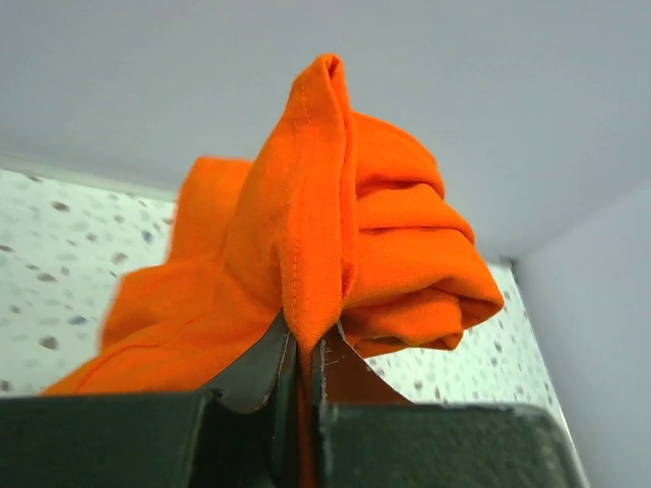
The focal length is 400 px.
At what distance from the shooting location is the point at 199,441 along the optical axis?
0.107 ft

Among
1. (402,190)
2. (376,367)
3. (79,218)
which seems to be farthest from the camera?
(376,367)

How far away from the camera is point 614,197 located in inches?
31.67

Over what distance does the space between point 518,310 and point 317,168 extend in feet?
2.937

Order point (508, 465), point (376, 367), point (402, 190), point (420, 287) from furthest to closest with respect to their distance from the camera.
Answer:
point (376, 367) > point (402, 190) > point (420, 287) > point (508, 465)

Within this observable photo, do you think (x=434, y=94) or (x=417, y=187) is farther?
(x=434, y=94)

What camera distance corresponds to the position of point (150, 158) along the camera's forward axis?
1.967ft

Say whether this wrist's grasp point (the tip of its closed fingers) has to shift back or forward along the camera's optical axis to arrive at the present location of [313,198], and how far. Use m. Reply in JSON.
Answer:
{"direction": "back", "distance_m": 0.020}

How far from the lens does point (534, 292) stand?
956 millimetres

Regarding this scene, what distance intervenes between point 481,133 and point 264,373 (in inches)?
24.54

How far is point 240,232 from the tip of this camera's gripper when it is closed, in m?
0.043

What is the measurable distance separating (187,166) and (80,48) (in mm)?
208

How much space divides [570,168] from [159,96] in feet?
2.254

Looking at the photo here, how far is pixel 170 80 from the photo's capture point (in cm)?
49.3

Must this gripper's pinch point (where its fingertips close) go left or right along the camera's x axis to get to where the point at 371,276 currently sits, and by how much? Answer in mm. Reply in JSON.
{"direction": "right", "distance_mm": 21}

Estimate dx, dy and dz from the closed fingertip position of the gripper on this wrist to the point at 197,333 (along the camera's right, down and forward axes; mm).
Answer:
(-43, 9, 3)

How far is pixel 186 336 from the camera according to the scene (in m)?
0.152

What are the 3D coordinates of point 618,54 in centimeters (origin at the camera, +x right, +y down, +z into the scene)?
(38.1, -25.6, 52.1)

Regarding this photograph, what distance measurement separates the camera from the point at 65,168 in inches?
23.48

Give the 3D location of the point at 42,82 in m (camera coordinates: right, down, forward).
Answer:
(-0.356, -0.202, 0.481)

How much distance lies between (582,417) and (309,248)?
92.2cm

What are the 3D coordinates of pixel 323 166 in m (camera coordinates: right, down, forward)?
(-0.003, -0.028, 0.135)

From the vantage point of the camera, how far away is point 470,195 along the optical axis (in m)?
0.751

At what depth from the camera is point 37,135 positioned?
0.545m

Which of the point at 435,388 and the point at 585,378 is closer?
the point at 435,388

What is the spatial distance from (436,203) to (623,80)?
1.935ft

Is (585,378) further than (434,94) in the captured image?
Yes
